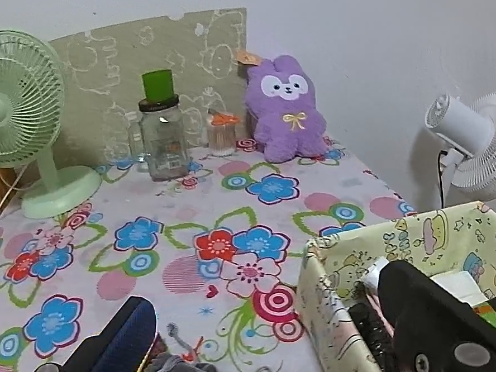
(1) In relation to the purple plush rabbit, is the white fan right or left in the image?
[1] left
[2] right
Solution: 2
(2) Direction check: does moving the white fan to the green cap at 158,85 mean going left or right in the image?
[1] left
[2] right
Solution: 1
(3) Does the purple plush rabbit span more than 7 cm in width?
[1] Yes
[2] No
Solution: 1
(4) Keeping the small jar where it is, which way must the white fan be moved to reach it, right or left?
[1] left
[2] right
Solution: 1
